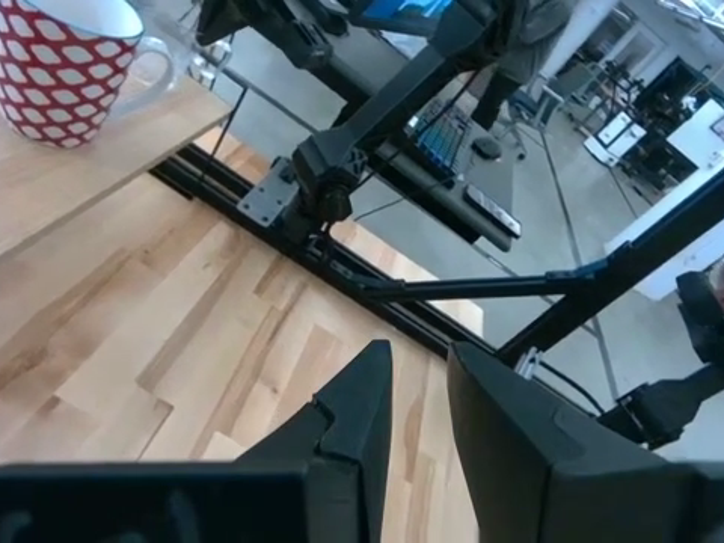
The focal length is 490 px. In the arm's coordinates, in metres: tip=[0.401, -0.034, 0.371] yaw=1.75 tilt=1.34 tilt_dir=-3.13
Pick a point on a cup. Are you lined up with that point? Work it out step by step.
Cup: pixel (68, 42)
Where the gripper would land, going straight down: below the picture
Error right in the picture ~ -0.182 m
Error up in the picture ~ 0.265 m
Picture right, in the arm's axes = (cos(yaw), sin(yaw)) = (cos(1.75), sin(1.75)) = (-0.178, 0.984)
Picture up, in the arm's axes = (-sin(yaw), cos(yaw)) = (-0.984, -0.178)
Move = error right * picture right + error up * picture up = -0.182 * (-0.178, 0.984) + 0.265 * (-0.984, -0.178) = (-0.228, -0.226) m
Target = tip + move = (0.401, -0.034) + (-0.228, -0.226) = (0.173, -0.260) m
Length of the move = sqrt((-0.228)**2 + (-0.226)**2) = 0.321 m
Lined up (within 0.02 m)? 0.321 >= 0.02, so no
